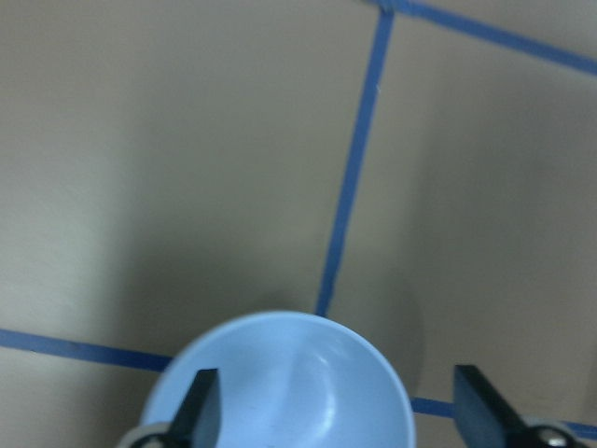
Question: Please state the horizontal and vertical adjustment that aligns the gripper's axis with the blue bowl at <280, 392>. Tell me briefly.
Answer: Shift 0.026 meters left and 0.056 meters down.

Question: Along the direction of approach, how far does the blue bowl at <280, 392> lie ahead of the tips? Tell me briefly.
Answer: 0.099 meters or so.

